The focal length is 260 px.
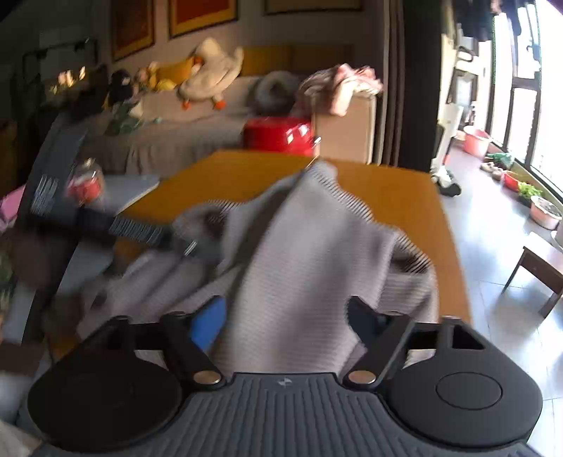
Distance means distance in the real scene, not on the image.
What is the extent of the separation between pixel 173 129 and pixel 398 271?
5.287 feet

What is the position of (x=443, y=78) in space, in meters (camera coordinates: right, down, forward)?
(0.942, -0.957, 1.135)

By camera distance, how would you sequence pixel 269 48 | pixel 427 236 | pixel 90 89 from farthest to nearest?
pixel 90 89, pixel 269 48, pixel 427 236

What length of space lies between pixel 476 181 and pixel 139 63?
3.412 m

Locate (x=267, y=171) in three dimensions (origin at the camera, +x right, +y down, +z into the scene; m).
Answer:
(-0.033, -0.137, 0.519)

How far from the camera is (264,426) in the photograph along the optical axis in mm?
42

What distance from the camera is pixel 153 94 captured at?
5.923ft

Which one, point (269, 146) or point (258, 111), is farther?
point (258, 111)

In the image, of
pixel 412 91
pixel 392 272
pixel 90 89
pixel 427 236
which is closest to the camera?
pixel 392 272

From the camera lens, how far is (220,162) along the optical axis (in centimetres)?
57.7

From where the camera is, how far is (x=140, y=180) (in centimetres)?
85.7

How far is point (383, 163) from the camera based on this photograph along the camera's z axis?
1176 mm

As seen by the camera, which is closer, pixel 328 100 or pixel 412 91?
pixel 328 100

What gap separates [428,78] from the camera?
1.073 meters

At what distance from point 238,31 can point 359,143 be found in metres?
1.454

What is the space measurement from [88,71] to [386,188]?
342.6 centimetres

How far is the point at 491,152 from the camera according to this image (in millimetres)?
2540

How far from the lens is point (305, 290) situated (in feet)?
0.689

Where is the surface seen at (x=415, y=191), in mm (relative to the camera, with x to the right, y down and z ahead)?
(239, -88, 434)

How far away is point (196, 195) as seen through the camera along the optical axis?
0.442m

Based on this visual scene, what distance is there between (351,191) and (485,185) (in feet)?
7.530

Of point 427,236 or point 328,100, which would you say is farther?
point 328,100

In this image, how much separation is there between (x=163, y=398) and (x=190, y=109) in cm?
208.7
